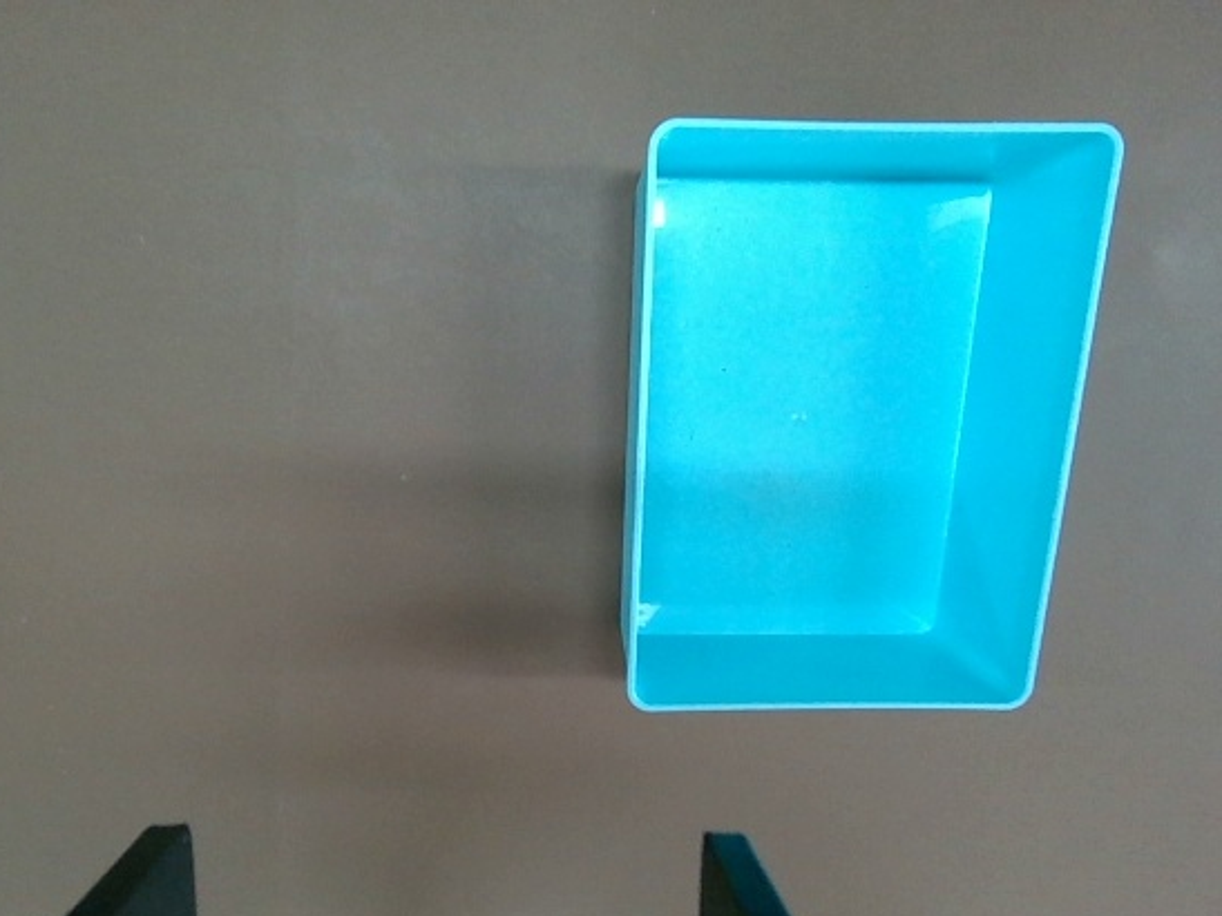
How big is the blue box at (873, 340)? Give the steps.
Physical size ≈ 32.5 cm
Edges: (860, 707), (881, 124)
Size in pixels = √((881 − 860)² + (707 − 124)²) = 583 px
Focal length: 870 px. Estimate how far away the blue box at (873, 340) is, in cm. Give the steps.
Distance = focal length × physical size ÷ size in pixels = 870 × 32.5 ÷ 583 = 48.5 cm
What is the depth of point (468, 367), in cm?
55.9
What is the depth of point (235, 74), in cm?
51.6
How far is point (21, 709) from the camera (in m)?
0.608
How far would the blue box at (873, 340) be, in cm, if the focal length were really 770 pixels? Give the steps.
Distance = focal length × physical size ÷ size in pixels = 770 × 32.5 ÷ 583 = 42.9 cm
